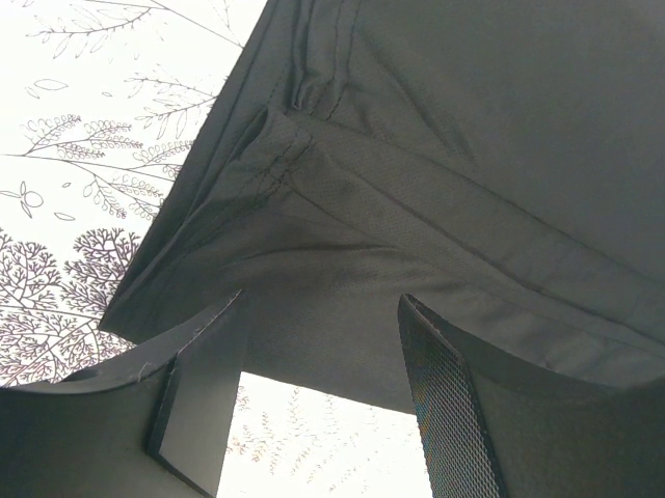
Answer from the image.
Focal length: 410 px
Query: how much behind the surface at [96, 18] is the surface at [460, 53]
(A) 5.3 centimeters (B) 3.5 centimeters
Result: B
Query: From where this photo was taken, how far away is the surface at [587, 154]?
(A) 19.7 centimeters (B) 6.6 centimeters (C) 11.4 centimeters
Result: A
Query: The surface at [49, 17] — depth?
(A) 12.2 centimeters (B) 5.8 centimeters
Result: A
Query: Tell me the distance from the viewpoint to the surface at [245, 192].
(A) 4.3 centimeters (B) 8.2 centimeters (C) 15.6 centimeters
Result: C
Query: What's the z-distance of the surface at [521, 297] from the camera?
(A) 149.2 centimeters (B) 21.9 centimeters (C) 41.5 centimeters (D) 78.6 centimeters
Result: B
